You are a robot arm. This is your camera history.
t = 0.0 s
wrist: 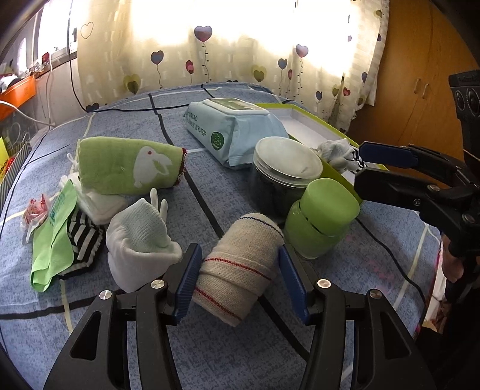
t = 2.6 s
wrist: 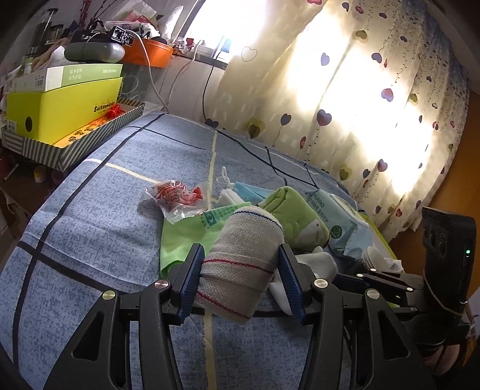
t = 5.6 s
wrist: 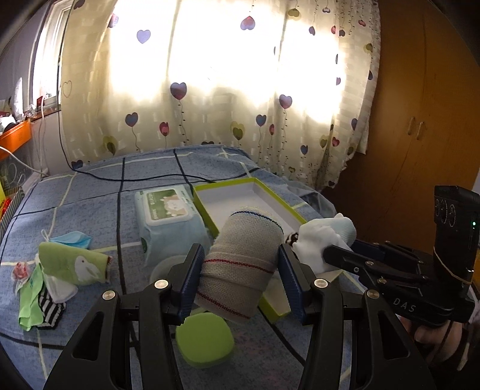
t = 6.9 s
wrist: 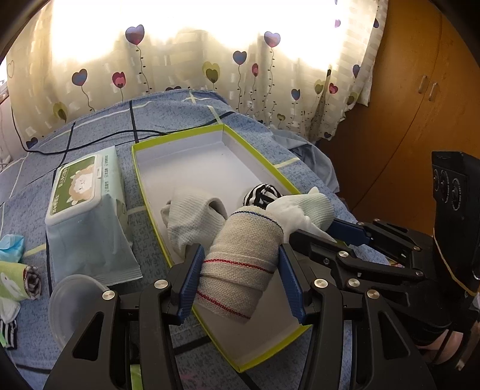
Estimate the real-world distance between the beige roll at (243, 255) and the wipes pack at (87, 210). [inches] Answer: About 4.9 inches.
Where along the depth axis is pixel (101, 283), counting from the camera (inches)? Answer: Roughly 4.3 inches.
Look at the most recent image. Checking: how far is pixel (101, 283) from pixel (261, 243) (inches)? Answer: About 5.2 inches.
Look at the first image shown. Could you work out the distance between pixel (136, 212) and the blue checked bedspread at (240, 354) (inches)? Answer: Approximately 4.9 inches.
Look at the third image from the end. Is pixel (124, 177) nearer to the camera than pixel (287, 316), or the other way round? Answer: Pixel (287, 316) is the nearer one.
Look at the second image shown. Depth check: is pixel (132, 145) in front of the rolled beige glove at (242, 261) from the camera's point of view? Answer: No.
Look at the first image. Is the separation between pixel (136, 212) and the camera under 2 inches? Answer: No.
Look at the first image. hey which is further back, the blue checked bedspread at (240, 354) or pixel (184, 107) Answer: Looks like pixel (184, 107).
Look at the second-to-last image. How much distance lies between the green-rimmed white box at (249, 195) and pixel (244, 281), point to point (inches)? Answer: It comes to 13.1 inches.
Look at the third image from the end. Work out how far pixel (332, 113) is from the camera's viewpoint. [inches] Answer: Its depth is about 23.3 inches.
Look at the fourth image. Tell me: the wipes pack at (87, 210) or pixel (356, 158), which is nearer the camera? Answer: The wipes pack at (87, 210), by the look of it.
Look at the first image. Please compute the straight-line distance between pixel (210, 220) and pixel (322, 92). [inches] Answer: 34.7 inches
